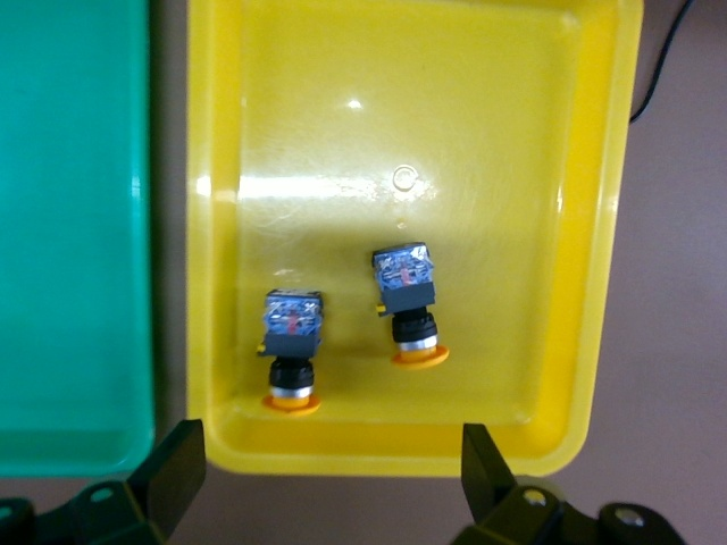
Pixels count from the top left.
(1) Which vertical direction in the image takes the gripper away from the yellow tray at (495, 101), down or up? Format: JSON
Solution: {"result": "down"}
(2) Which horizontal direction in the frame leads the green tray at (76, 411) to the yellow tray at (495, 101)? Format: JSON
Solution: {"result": "right"}
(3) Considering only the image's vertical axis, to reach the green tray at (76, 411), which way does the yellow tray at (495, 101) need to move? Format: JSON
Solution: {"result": "down"}
